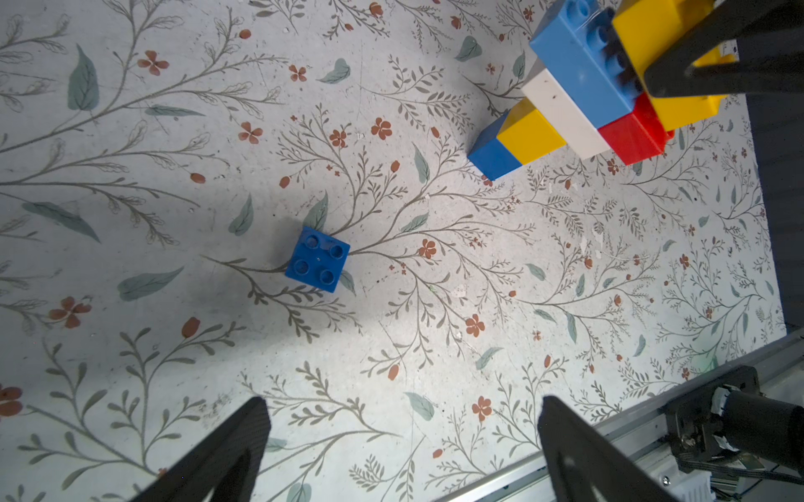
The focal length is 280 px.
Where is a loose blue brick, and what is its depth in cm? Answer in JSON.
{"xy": [318, 259], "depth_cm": 17.6}
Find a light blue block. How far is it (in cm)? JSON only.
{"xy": [579, 99], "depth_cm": 15.9}
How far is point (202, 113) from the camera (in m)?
0.18
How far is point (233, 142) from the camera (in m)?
0.18
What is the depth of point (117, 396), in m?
0.15
